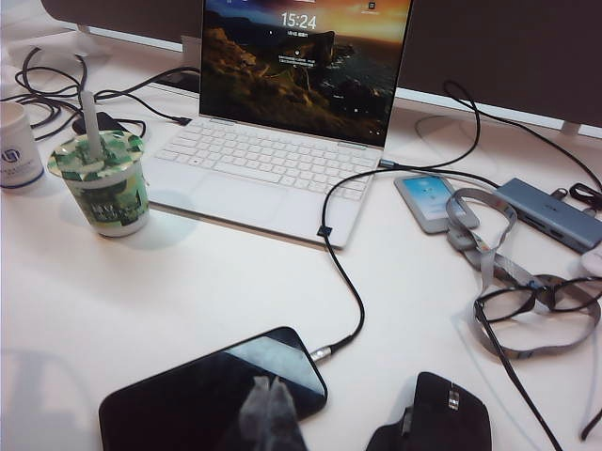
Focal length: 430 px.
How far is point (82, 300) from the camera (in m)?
0.416
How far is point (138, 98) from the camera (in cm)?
74.3
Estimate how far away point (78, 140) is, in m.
0.456
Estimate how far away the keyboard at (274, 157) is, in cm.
62.9
